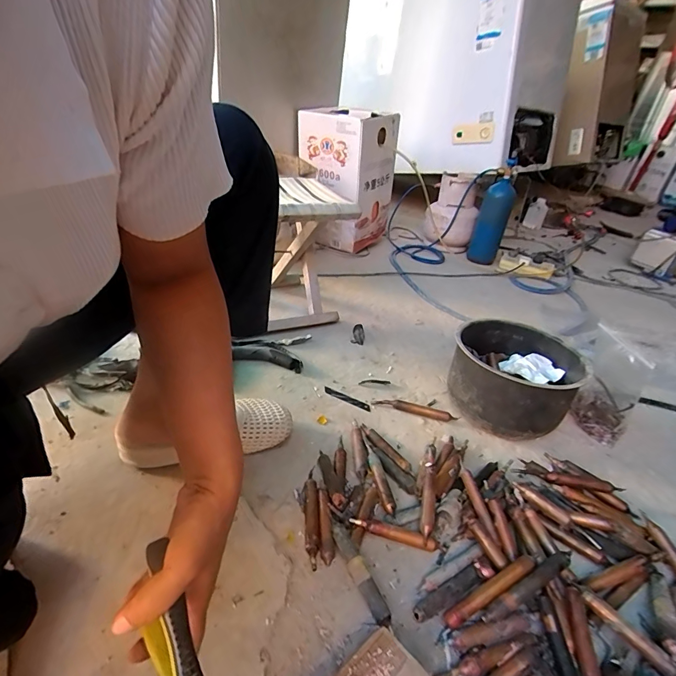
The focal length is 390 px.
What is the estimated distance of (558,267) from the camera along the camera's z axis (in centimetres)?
148.2

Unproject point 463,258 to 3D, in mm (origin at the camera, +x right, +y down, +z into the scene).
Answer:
(469, -298, 1441)

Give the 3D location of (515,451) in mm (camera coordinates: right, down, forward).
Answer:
(312, 199, 679)

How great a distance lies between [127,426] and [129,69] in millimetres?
473

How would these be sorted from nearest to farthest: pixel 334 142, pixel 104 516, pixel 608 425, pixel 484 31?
1. pixel 104 516
2. pixel 608 425
3. pixel 334 142
4. pixel 484 31

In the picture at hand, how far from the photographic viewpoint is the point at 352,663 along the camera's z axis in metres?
0.37

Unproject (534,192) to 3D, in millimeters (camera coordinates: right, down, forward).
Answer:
(1003, -744, 1972)

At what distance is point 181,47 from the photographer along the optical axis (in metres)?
0.19

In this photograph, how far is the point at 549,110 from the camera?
1671 millimetres

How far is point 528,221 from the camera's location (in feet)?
6.36

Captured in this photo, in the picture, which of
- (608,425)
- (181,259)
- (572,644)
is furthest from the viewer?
(608,425)

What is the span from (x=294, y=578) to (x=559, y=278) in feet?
4.38

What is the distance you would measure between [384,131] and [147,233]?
43.87 inches

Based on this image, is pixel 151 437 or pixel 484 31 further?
pixel 484 31

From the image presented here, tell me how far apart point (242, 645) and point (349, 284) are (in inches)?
36.00

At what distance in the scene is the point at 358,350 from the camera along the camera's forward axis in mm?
892

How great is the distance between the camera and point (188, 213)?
0.941 feet

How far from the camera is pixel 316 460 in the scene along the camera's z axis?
2.025ft

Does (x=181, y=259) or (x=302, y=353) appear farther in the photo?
(x=302, y=353)

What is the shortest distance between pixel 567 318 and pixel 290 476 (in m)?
0.95

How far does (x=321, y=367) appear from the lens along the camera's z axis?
0.82 meters

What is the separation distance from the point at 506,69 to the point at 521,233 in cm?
86.5

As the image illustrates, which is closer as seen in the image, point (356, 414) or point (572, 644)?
point (572, 644)
